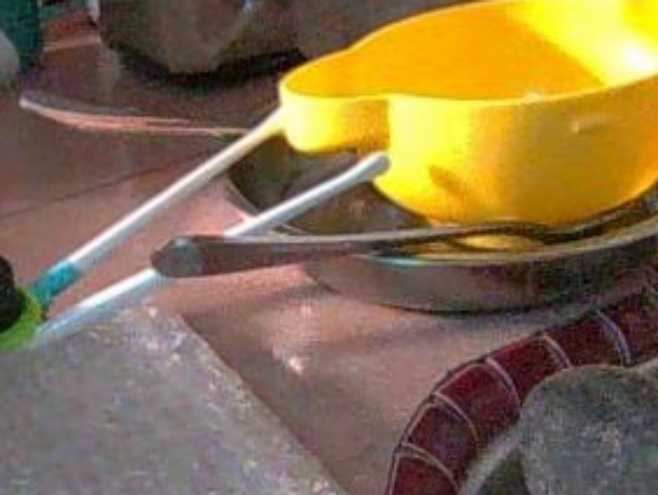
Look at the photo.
How far into the scene is the spot at pixel 411,386, counting from the camera?
=> 26.0 cm
From where this photo was taken, how far away is the spot at pixel 85,281?
=> 31.9 cm
What's the range from the camera to the spot at pixel 1,302?
=> 26.0 cm
Give me the range from the camera to the spot at pixel 61,318.
=> 27.0 cm
Report the depth value at the spot at pixel 612,232.
=> 26.9 cm
